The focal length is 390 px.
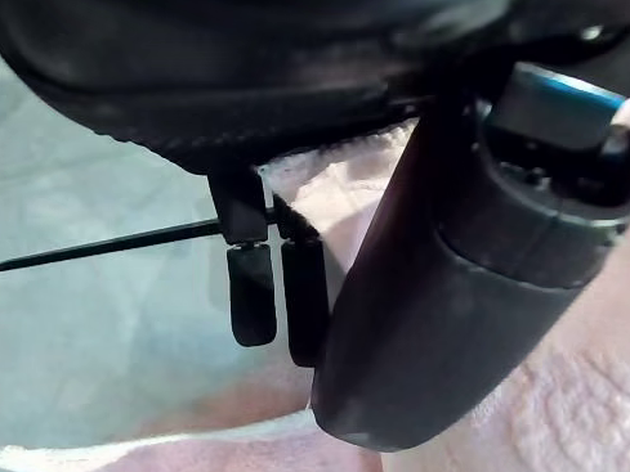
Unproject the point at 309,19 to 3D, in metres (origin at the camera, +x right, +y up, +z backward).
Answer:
(-0.001, 0.027, -0.052)

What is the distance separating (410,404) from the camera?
0.068 m

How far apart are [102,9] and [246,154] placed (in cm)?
3.5

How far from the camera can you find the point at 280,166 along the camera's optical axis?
88mm

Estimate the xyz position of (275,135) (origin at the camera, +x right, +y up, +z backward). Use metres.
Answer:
(-0.007, 0.018, -0.075)

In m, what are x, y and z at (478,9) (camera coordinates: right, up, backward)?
(0.018, 0.025, -0.046)

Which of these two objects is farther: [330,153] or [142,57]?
[330,153]

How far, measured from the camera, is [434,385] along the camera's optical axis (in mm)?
66

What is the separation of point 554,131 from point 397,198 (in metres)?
0.023

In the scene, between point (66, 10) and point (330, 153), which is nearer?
point (66, 10)

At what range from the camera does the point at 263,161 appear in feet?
0.281

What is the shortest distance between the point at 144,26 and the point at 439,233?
47mm

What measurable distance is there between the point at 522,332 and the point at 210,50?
0.062 meters

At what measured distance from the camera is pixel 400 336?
2.52 inches

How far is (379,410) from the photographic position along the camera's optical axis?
7.1 cm

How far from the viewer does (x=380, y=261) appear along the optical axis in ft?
0.213

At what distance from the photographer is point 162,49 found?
5.5 cm

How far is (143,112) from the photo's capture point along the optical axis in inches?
2.55

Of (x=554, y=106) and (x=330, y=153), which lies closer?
(x=554, y=106)

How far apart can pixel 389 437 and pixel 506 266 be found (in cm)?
4.5
